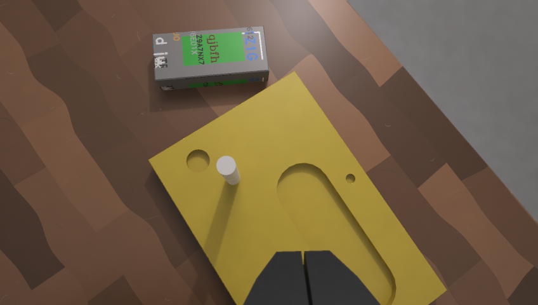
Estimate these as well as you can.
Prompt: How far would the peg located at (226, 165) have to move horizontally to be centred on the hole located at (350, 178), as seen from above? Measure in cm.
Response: 8.6 cm

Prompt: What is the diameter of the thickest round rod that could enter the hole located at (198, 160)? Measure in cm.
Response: 1.7 cm

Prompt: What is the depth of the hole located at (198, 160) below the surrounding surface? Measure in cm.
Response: 0.5 cm

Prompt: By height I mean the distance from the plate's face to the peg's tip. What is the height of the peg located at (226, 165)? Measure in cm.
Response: 6.9 cm

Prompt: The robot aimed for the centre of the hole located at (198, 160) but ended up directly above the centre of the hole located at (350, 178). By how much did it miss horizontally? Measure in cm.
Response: 11.2 cm

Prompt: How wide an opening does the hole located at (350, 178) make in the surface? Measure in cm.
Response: 0.7 cm

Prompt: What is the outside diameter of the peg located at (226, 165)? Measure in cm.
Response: 1.0 cm

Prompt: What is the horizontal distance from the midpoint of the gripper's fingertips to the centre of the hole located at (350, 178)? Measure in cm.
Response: 6.9 cm

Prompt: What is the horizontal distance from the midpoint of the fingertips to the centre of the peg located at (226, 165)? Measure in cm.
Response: 4.9 cm

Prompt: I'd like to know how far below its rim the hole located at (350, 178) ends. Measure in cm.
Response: 0.4 cm

